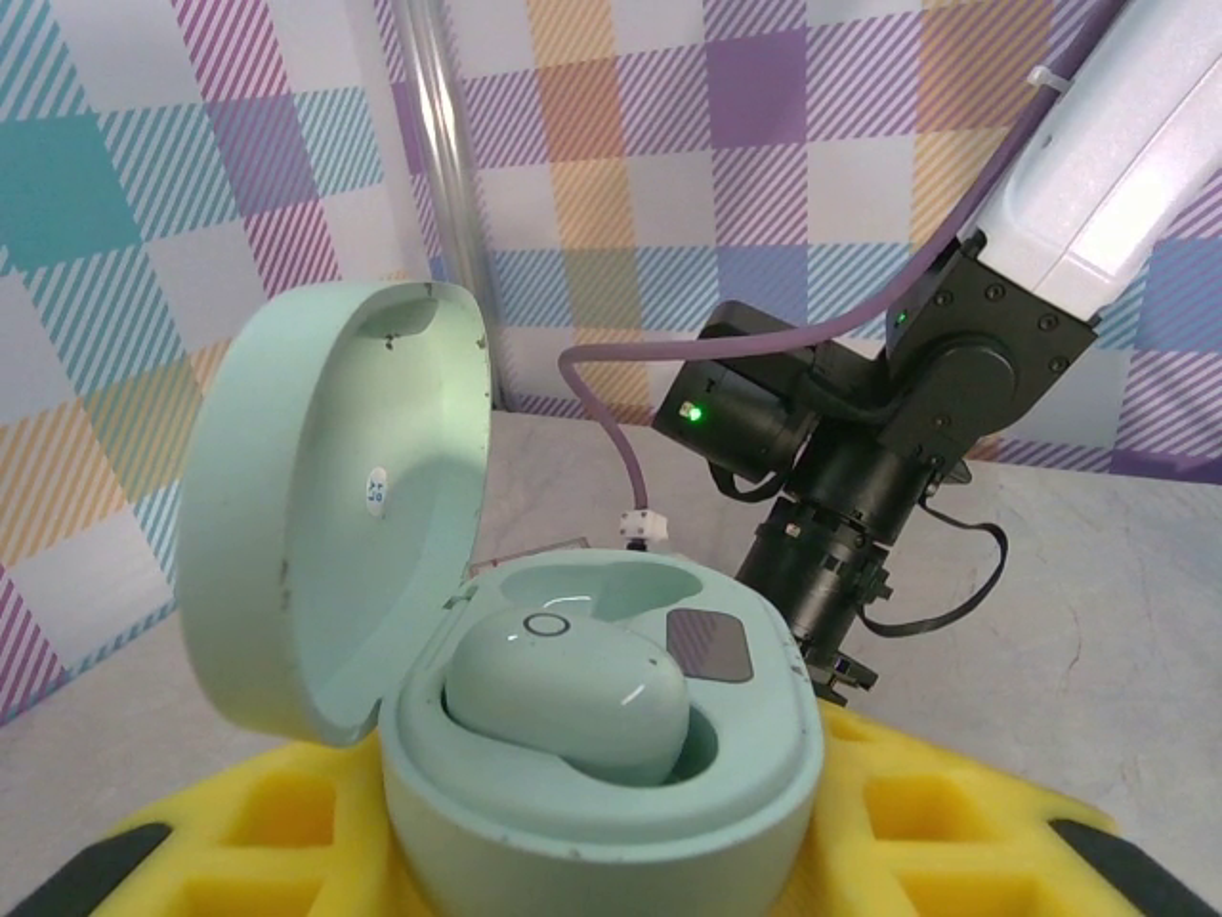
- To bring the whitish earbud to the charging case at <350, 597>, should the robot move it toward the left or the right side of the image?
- left
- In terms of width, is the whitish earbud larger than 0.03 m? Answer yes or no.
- no
